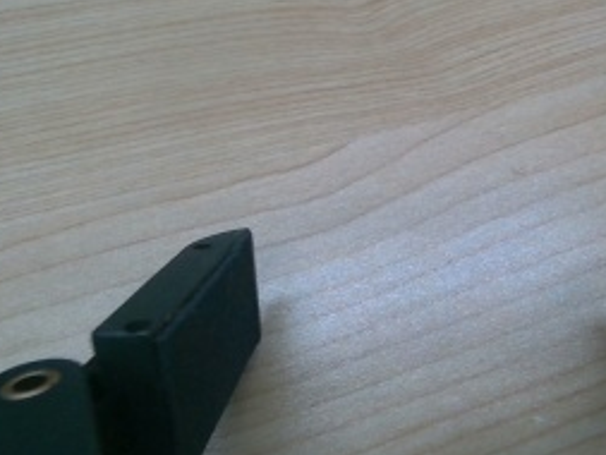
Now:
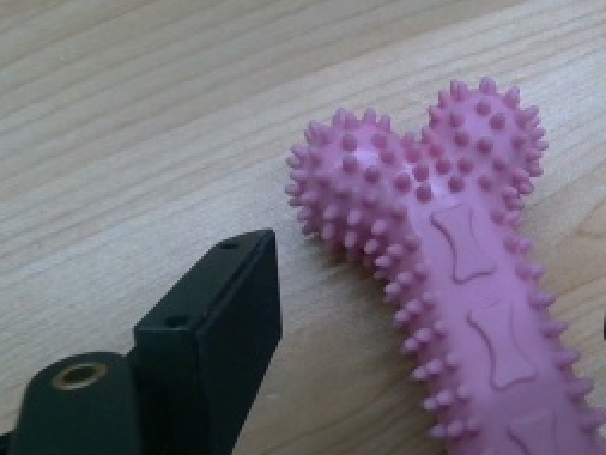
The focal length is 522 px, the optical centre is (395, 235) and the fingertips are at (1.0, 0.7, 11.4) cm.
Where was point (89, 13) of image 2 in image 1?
[536, 118]
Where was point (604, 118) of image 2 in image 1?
out of view
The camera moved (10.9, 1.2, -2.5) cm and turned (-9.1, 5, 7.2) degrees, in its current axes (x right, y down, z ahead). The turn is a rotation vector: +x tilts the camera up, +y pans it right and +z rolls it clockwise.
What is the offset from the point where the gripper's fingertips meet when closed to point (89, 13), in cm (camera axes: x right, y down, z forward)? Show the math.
Same point in image 1: (536, 118)
Lens distortion: small
Without the rotation = (536, 118) rotated by (9.1, -5, -7.2) degrees = (473, 15)
Shift in x = 473 − 89 = 384 px
Pixels from centre = 473 − 395 = 78 px
Depth = (focal length × move right − pixels from centre × move ahead) / shift = (522 × 10.9 − 78 × (-2.5)) / 384 = (5689.8 − (-195)) / 384 = 5884.8 / 384 = 15.3 cm
Right of the camera ≈ -9.1 cm
Down from the camera ≈ -6.6 cm
From the fingertips = (right, down, depth) − fingertips = (-9.1, -6.6, 15.3) − (1.0, 0.7, 11.4) = (-10.1, -7.3, 3.9) cm
Between the fingers? no
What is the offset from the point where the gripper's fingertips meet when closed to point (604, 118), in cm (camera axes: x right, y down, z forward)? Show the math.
Same point in image 1: out of view, so can't triangulate
Estimated depth ≈ 14.4 cm
Right of the camera = (x − centre x) × depth / focal length = (604 − 395) × 14.4 / 522 = 5.8 cm
Down from the camera = (y − centre y) × depth / focal length = (118 − 235) × 14.4 / 522 = -3.2 cm
From the fingertips = (right, down, depth) − fingertips = (5.8, -3.2, 14.4) − (1.0, 0.7, 11.4) = (4.8, -3.9, 3.0) cm
Between the fingers? no
